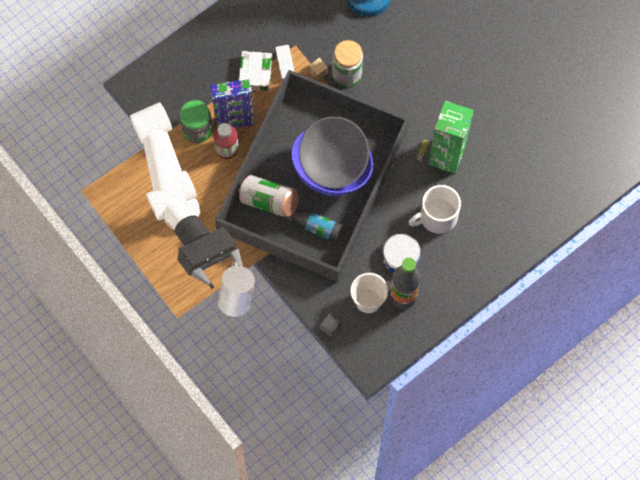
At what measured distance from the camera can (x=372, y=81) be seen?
4.16m

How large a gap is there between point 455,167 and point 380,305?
376 millimetres

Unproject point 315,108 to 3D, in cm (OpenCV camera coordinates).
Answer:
(-1.0, -30.4, 413.2)

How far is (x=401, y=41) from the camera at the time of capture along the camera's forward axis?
165.04 inches

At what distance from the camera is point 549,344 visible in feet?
14.88

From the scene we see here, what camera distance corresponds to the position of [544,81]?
4161 mm

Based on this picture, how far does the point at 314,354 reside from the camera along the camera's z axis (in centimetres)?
491.6

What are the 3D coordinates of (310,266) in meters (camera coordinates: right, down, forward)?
(-0.021, 0.059, 3.978)

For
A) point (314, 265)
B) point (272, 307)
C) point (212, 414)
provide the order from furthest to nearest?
point (272, 307) > point (314, 265) > point (212, 414)

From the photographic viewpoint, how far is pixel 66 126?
5.13 meters

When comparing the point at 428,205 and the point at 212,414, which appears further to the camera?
the point at 428,205

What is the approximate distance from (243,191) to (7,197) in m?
0.52

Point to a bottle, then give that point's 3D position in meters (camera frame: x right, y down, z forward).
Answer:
[316, 224], at (-0.008, -0.035, 3.995)

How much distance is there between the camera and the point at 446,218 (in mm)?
4045

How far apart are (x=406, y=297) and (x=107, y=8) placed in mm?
1777

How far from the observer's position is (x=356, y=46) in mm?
4053

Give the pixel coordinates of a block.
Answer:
[330, 325]

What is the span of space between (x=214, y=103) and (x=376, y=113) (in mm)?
382

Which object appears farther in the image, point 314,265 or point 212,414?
point 314,265
